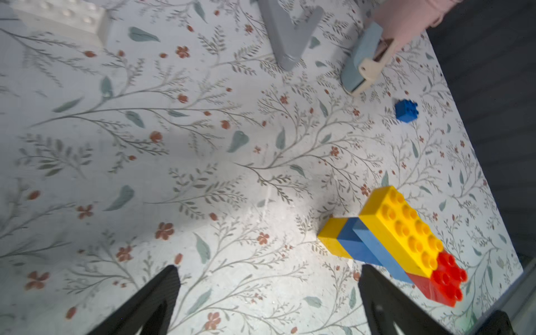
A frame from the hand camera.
**Question:** Looking at this photo, what's the depth of the yellow toy block at (388, 215)?
A: 0.039 meters
B: 0.061 meters
C: 0.143 meters
D: 0.093 meters
**Answer:** C

**Question:** Give the lateral move that would center the gripper on the blue brick at (365, 235).
A: right: 0.087 meters
B: left: 0.087 meters
**Answer:** A

**Question:** Determine the left-right offset of the yellow toy block at (388, 215) from the fingertips.
A: left: 0.092 meters
B: right: 0.092 meters
**Answer:** B

**Question:** Forward distance along the approach axis, fingertips to the blue brick at (365, 235)?
A: 0.061 meters
B: 0.090 meters
**Answer:** A

